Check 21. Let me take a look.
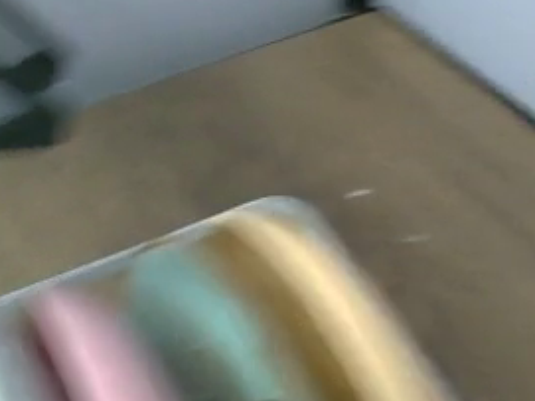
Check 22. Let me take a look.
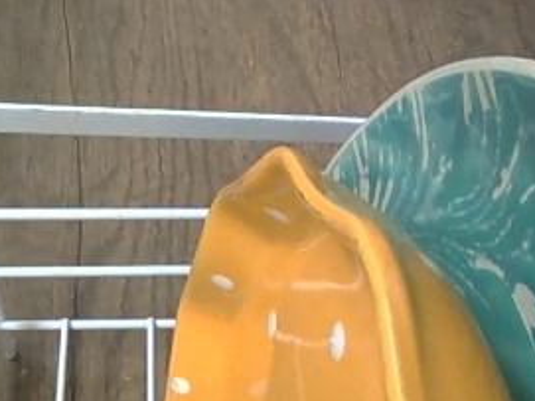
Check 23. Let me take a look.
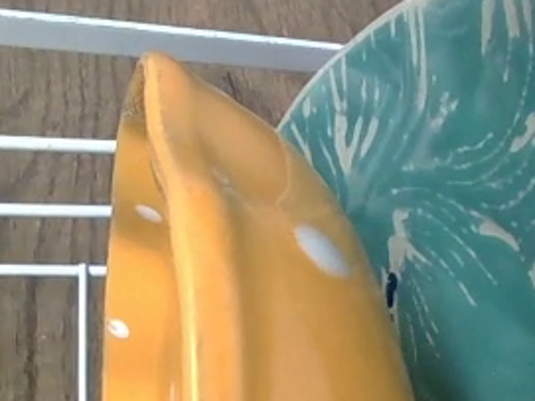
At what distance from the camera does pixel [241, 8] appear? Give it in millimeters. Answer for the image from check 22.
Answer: 438
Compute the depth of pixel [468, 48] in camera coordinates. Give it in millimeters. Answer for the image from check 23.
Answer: 115
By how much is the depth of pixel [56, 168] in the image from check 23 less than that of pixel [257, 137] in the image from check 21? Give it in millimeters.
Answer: 323
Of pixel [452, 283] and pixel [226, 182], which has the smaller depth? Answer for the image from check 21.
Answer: pixel [452, 283]
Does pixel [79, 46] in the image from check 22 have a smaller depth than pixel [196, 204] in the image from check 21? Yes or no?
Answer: yes
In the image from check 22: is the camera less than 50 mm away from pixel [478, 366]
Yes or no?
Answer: no
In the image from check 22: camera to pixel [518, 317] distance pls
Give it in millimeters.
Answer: 124
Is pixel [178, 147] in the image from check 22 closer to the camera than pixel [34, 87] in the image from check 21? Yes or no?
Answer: no
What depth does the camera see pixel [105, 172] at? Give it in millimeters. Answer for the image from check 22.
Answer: 357
